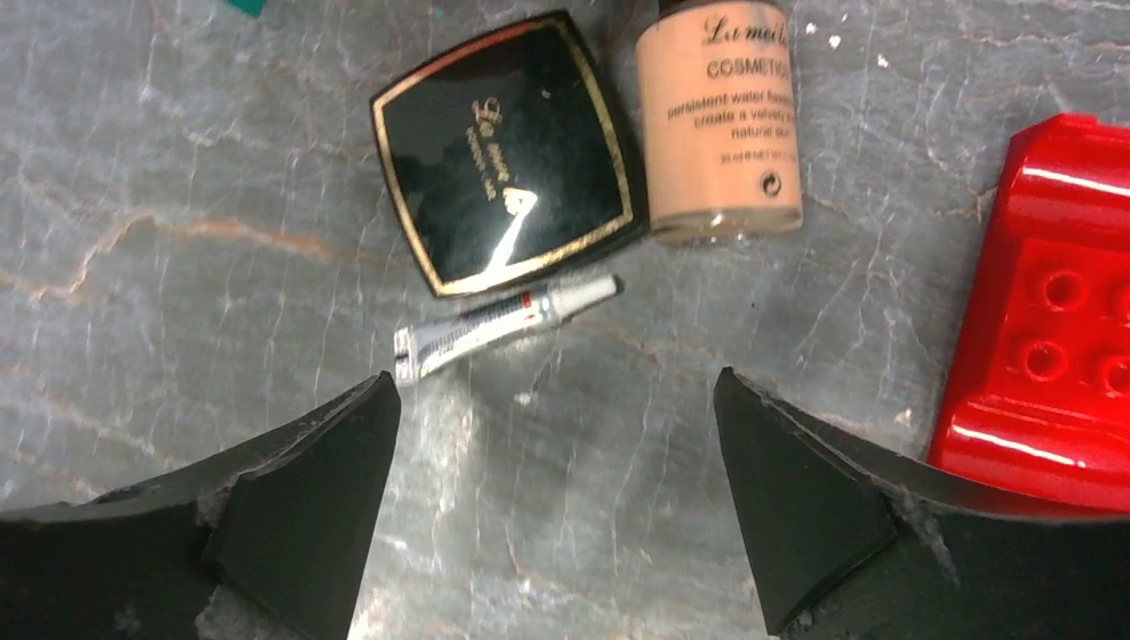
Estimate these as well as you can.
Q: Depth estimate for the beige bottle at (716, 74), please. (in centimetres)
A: 12.7 centimetres
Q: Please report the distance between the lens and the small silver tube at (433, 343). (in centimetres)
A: 17.1 centimetres
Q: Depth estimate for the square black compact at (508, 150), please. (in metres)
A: 0.153 metres
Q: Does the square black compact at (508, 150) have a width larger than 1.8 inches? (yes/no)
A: yes
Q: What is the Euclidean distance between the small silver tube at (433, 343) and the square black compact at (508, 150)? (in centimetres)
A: 6.0 centimetres
